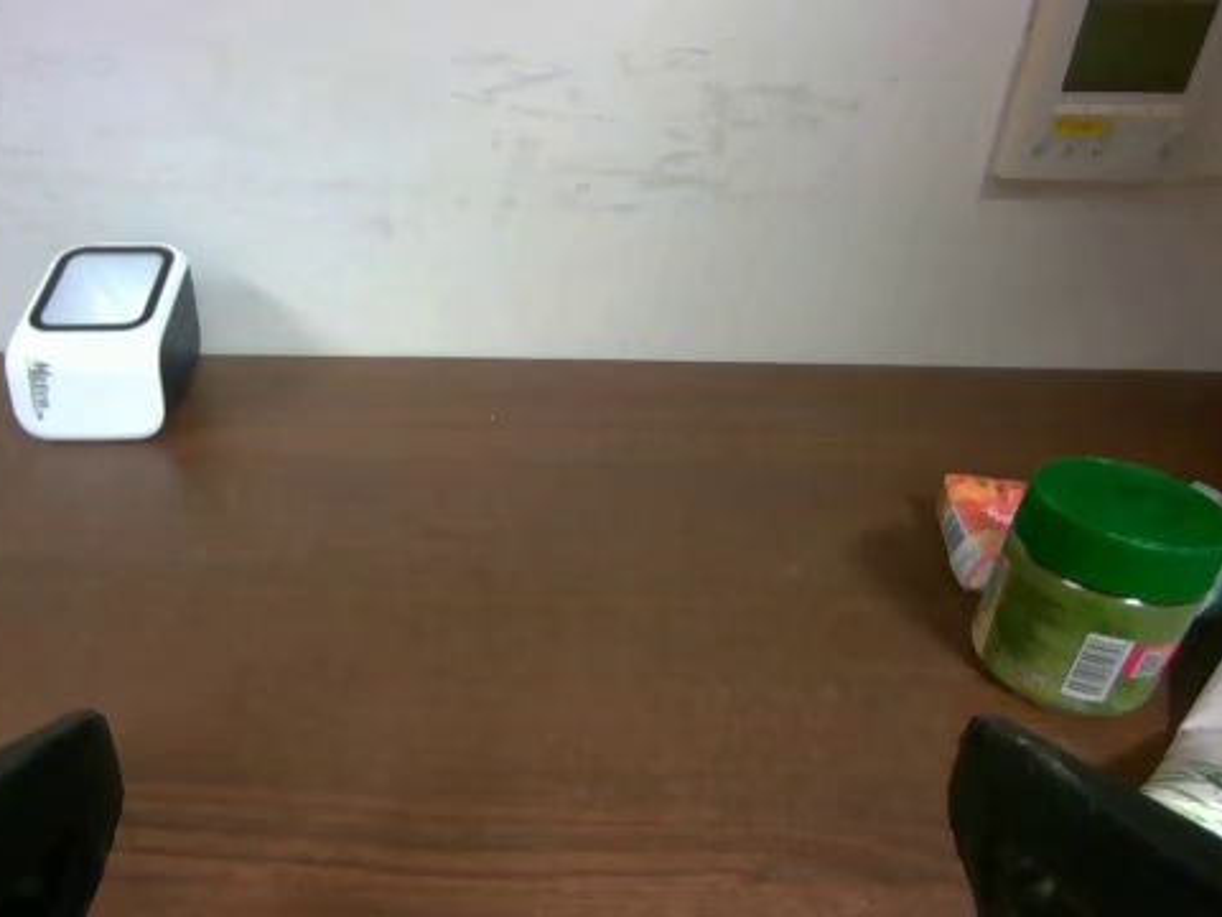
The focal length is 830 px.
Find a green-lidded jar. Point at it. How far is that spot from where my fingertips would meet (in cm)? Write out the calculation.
Where the fingertips would meet: pixel (523, 760), depth ≈ 9.5 cm
Green-lidded jar: pixel (1123, 536), depth ≈ 28.4 cm
Forward = object depth - fingertip depth = 28.4 - 9.5 = 18.9 cm
Right of the fingertips ≈ 20.8 cm
Down from the fingertips ≈ -0.7 cm
Distance = √(forward² + right² + down²) = √(18.9² + 20.8² + (-0.7)²) = 28.1 cm
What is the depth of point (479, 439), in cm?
52.6
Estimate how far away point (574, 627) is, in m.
0.374
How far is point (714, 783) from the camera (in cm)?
30.1
